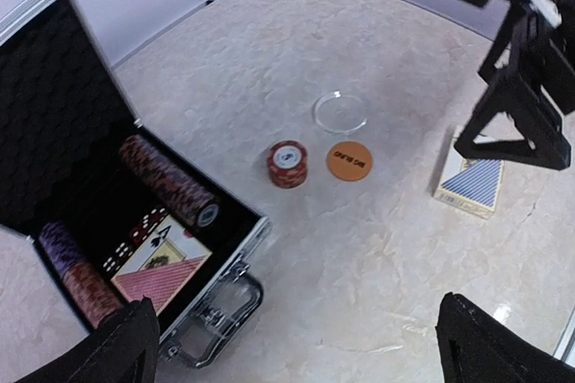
whats the distance gripper tips -> the case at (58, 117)
A: 0.313 meters
B: 0.684 meters

A

